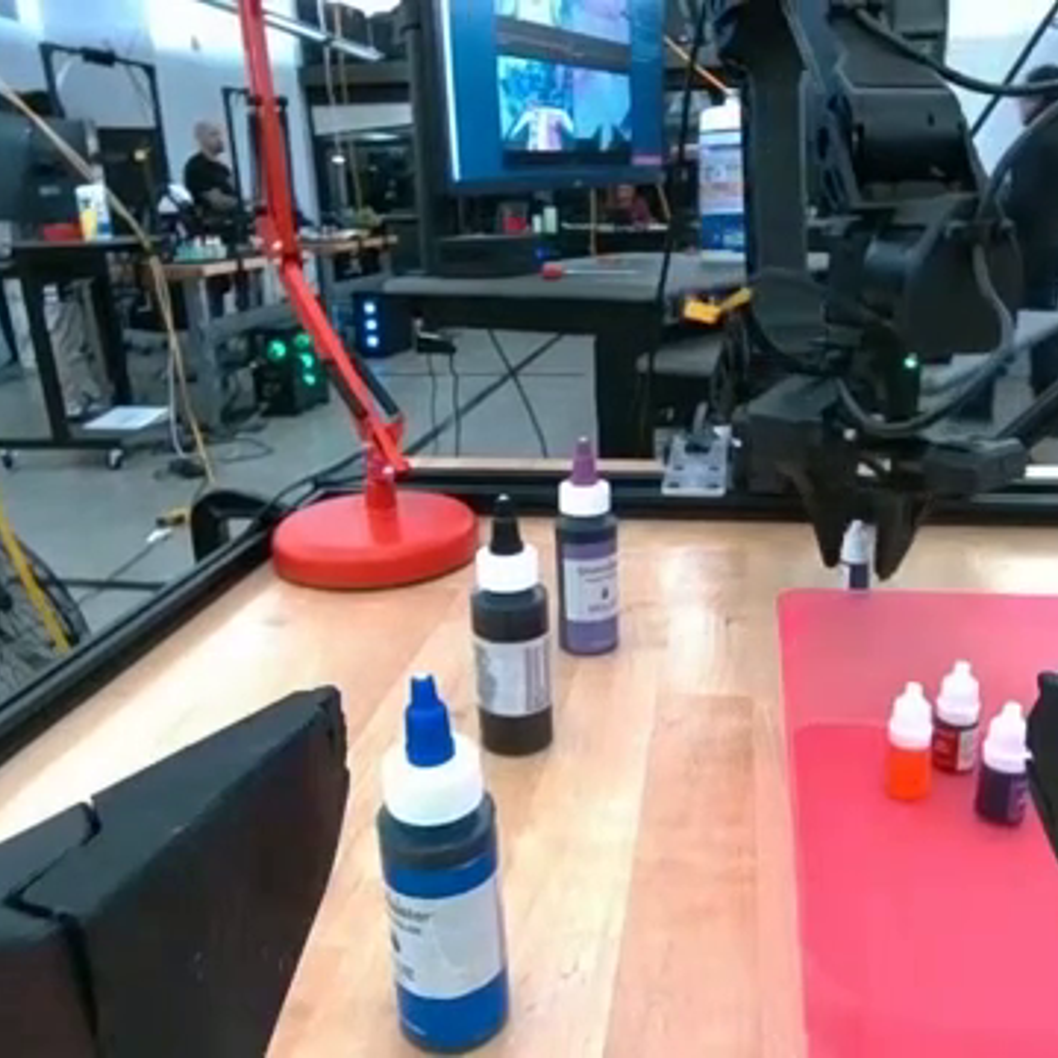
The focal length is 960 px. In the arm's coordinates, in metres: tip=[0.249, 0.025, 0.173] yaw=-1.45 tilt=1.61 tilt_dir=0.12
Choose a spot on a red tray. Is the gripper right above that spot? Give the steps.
Red tray: pixel (880, 662)
Spot straight below the gripper: below the picture
Offset right in the picture: about 0.144 m
Offset up in the picture: about 0.382 m
Picture right, in the arm's axes = (cos(yaw), sin(yaw)) = (cos(-1.45), sin(-1.45)) = (0.121, -0.993)
Picture up, in the arm's axes = (-sin(yaw), cos(yaw)) = (0.993, 0.121)
Move = offset right * picture right + offset up * picture up = 0.144 * (0.121, -0.993) + 0.382 * (0.993, 0.121) = (0.397, -0.097) m
Target = tip + move = (0.249, 0.025) + (0.397, -0.097) = (0.646, -0.072) m
Length of the move = sqrt(0.397^2 + (-0.097)^2) = 0.409 m
Lined up (within 0.02 m)? 0.409 >= 0.02, so no
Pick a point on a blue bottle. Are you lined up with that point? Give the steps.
Blue bottle: pixel (439, 880)
Spot straight below the gripper: below the picture
Offset right in the picture: about -0.057 m
Offset up in the picture: about 0.129 m
Picture right, in the arm's axes = (cos(yaw), sin(yaw)) = (cos(-1.45), sin(-1.45)) = (0.121, -0.993)
Picture up, in the arm's axes = (-sin(yaw), cos(yaw)) = (0.993, 0.121)
Move = offset right * picture right + offset up * picture up = -0.057 * (0.121, -0.993) + 0.129 * (0.993, 0.121) = (0.121, 0.072) m
Target = tip + move = (0.249, 0.025) + (0.121, 0.072) = (0.370, 0.097) m
Length of the move = sqrt(0.121^2 + 0.072^2) = 0.141 m
Lined up (within 0.02 m)? 0.141 >= 0.02, so no
